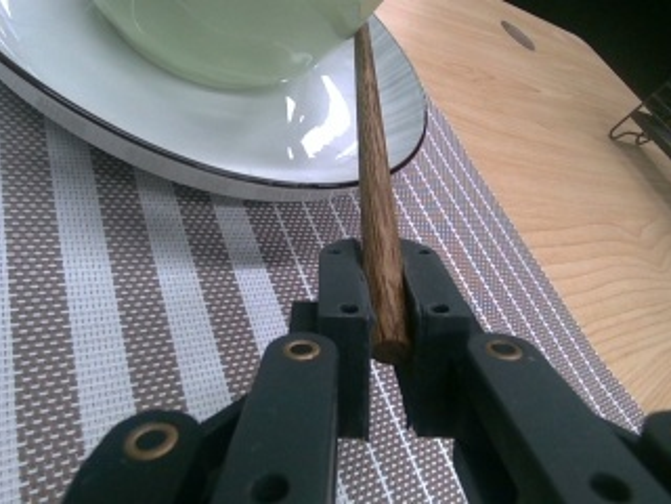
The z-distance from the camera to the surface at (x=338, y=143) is 19 cm.
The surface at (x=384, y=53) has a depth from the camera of 22 cm.
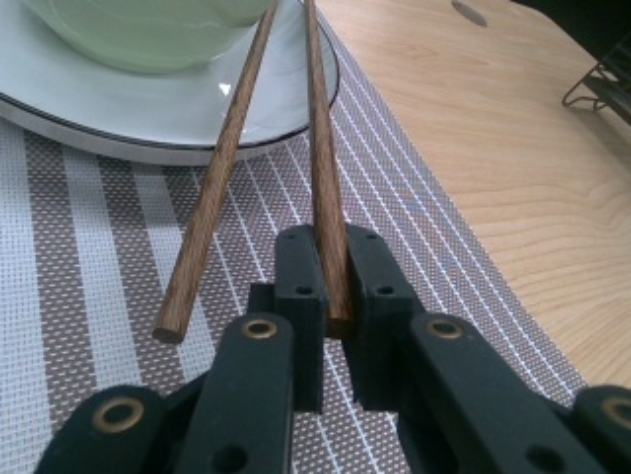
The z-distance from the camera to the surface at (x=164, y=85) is 18 cm.
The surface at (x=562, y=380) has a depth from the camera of 19 cm.
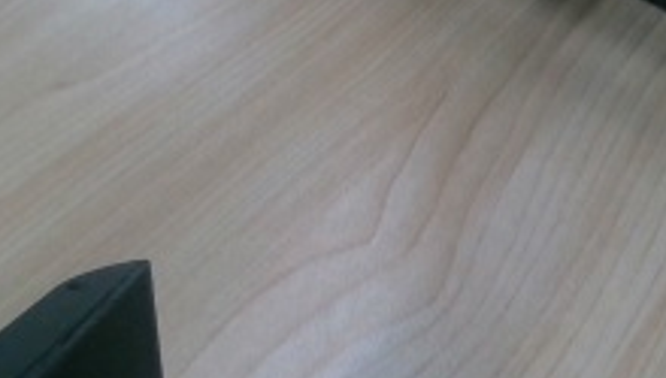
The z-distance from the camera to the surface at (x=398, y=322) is 17 cm.
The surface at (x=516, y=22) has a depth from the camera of 23 cm.
